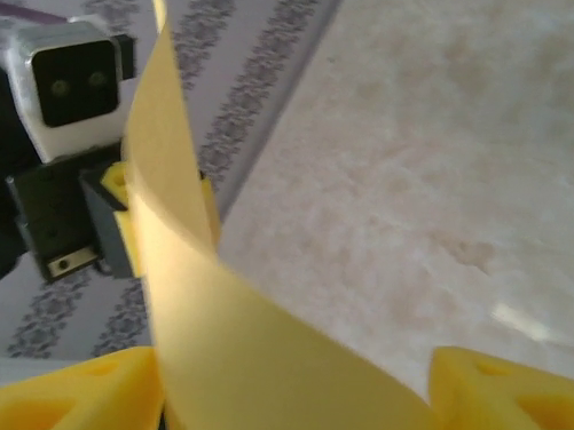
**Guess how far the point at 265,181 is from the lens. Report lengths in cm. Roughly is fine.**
77 cm

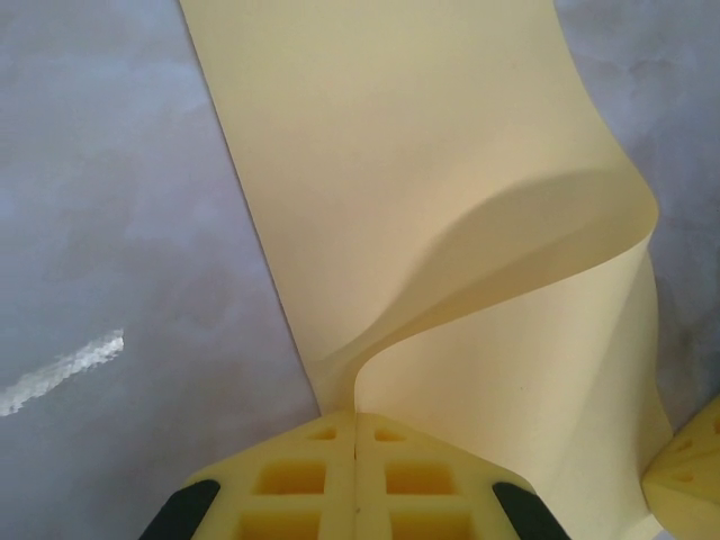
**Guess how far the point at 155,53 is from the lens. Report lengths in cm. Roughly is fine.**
9 cm

